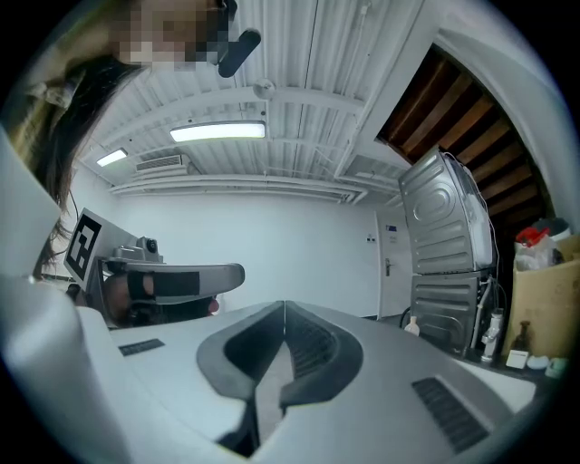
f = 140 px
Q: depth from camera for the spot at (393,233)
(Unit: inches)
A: roughly 92 in
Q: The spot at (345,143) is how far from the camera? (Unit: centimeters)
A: roughly 160 cm
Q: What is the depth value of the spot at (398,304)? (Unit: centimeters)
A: roughly 199 cm
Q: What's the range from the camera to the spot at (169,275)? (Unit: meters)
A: roughly 0.08 m
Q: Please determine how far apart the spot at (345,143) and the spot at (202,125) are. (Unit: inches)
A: roughly 70 in
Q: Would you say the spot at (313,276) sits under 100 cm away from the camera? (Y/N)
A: N
